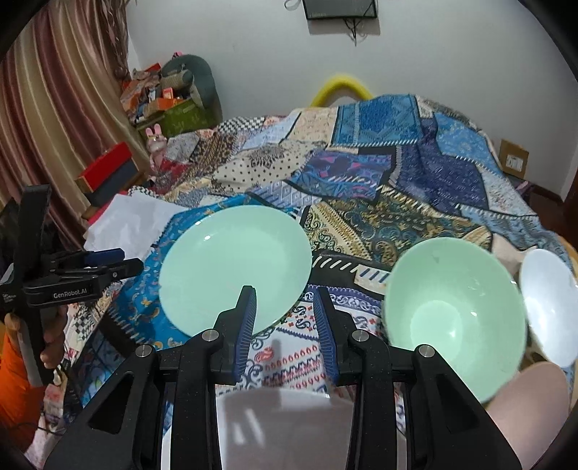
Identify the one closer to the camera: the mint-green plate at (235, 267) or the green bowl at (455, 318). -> green bowl
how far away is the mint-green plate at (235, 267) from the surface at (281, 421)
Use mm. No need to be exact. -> 176
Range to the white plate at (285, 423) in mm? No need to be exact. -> 117
